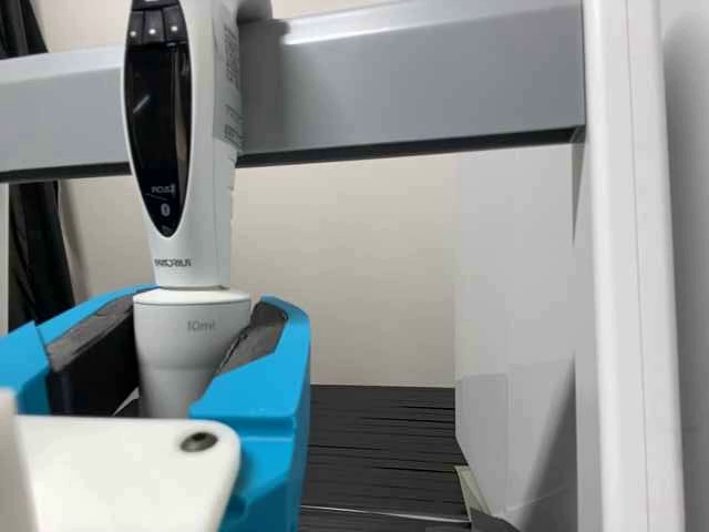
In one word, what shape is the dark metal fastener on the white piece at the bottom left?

Round

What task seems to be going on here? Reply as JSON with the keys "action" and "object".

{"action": "gripping", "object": "electronic pipette"}

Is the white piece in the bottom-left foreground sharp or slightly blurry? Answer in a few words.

Slightly blurry

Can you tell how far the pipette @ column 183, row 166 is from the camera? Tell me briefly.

That's 11.1 centimetres.

